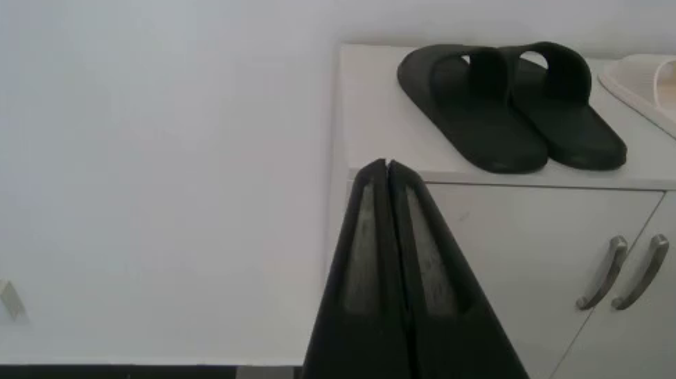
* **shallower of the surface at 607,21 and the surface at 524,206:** The surface at 524,206.
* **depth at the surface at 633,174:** 32 cm.
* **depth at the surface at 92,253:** 67 cm.
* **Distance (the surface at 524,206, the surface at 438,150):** 8 cm.
